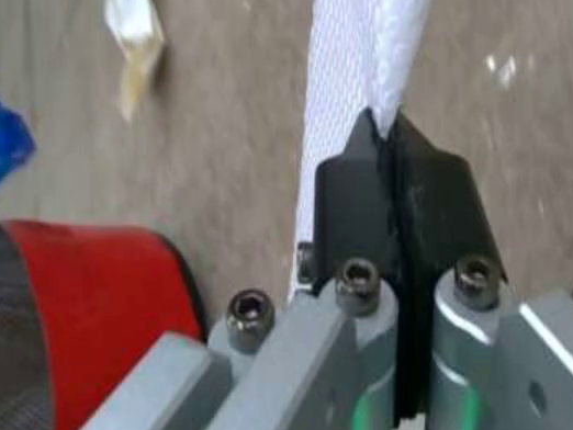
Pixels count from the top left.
[request] Calculate the distance from the surface at (463, 131) to the surface at (417, 197). No need to be exact.
[reply] 21 centimetres
[request] What's the depth to the surface at (550, 72)? No need to be exact.
[reply] 26 centimetres
[request] Work out whether the surface at (115, 0) or the surface at (462, 117) is the more distant one.
[reply] The surface at (115, 0)
